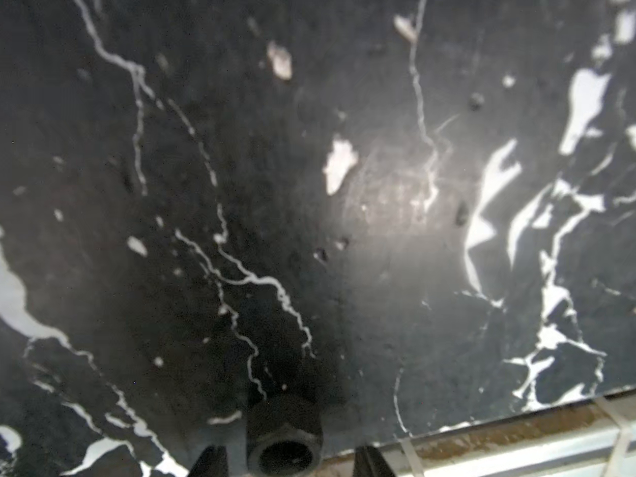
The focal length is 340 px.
A person stands across from the camera looking straight at it. To that person, is the dark nut near [284, 438] on the left or right side of the metal rail near [555, 449]?
(A) right
(B) left
Answer: A
After a quarter turn to the left, which edge would the metal rail near [555, 449] be closer to, the bottom or top?
(A) bottom
(B) top
Answer: B
